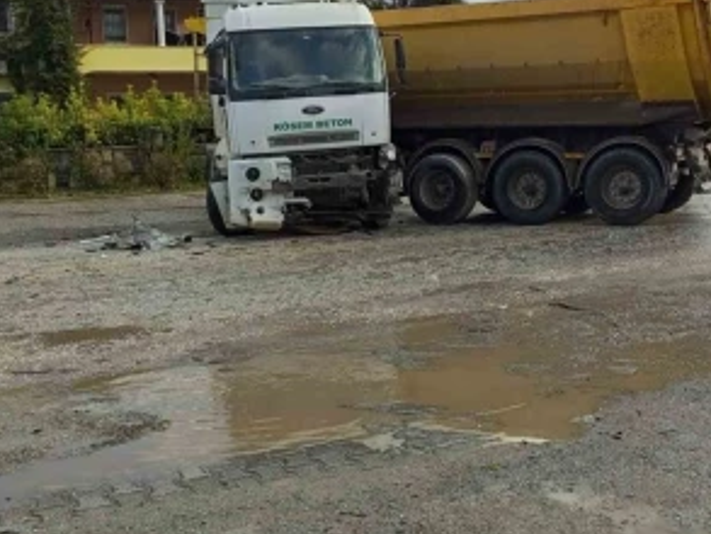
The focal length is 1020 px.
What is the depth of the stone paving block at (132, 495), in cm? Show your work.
Edges: (110, 496), (150, 491)
Physical span ≈ 18.0 cm
Apparent span = √((150 - 110)² + (496 - 491)²) = 40 px
Distance = focal length · physical span / apparent span = 1020 · 18.0 / 40 = 459.0 cm
